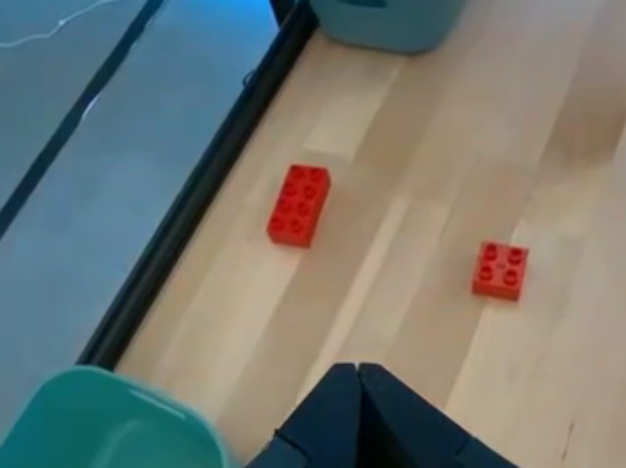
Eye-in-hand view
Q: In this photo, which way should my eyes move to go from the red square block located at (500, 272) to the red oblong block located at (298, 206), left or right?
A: Left
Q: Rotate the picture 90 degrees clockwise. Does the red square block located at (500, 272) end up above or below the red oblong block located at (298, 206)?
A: Below
